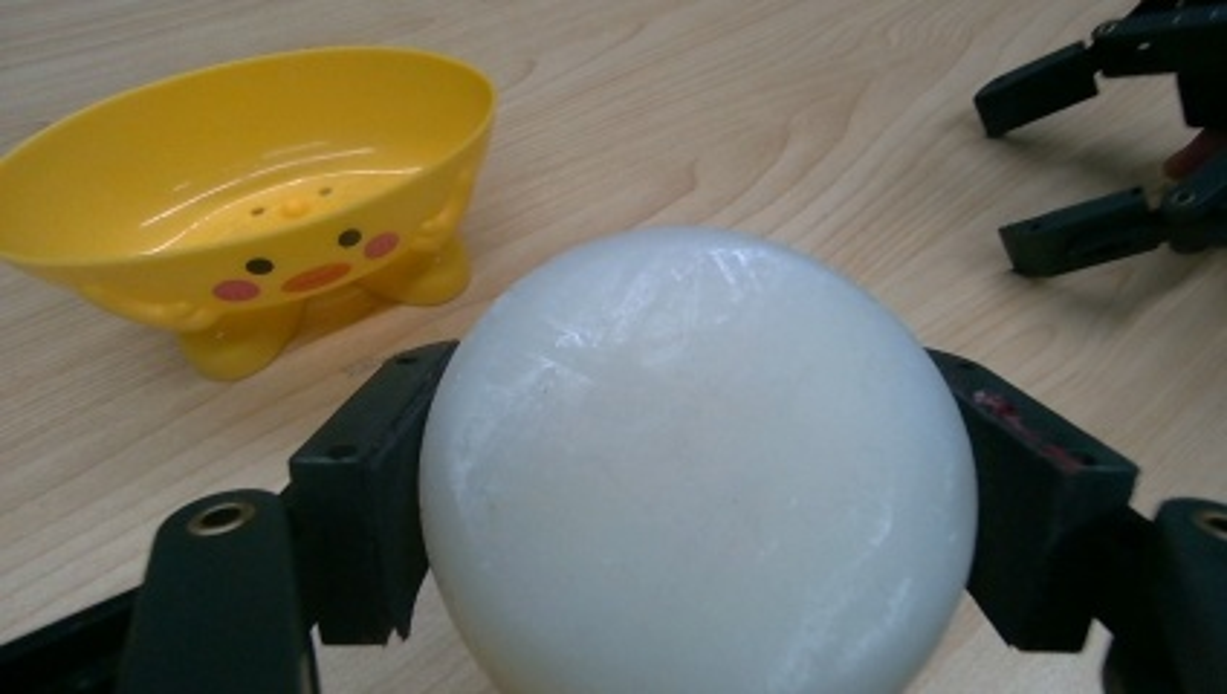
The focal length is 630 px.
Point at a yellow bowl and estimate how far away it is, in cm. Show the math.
Pixel: (276, 186)
Opposite edges: (217, 68), (295, 340)
Span in the image = √((295 − 217)² + (340 − 68)²) = 283 px
Actual span ≈ 8.0 cm
Distance = focal length × actual span ÷ span in the image = 630 × 8.0 ÷ 283 = 17.8 cm
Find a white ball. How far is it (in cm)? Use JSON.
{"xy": [695, 464], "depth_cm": 6.6}
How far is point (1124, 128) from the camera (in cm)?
28.0
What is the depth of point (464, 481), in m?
0.069
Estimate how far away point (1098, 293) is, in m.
0.220
